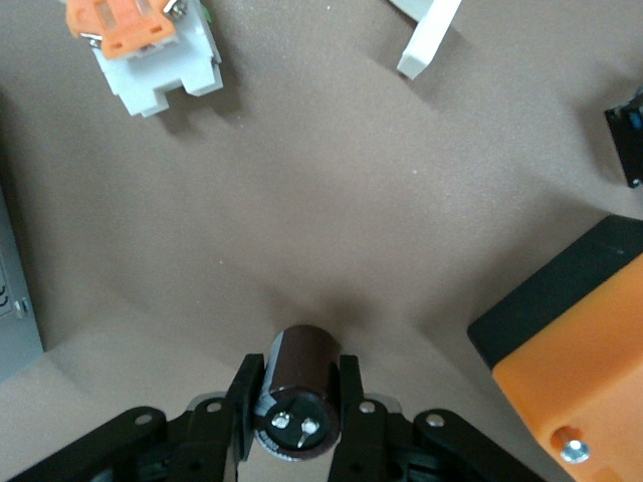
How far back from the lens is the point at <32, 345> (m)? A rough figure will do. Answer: 0.17 meters.
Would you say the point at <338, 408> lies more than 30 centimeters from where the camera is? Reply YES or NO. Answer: NO.
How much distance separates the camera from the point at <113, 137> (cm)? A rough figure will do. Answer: 15 centimeters.
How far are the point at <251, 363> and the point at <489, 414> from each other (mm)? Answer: 109 millimeters.
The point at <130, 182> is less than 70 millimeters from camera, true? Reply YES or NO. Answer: NO.
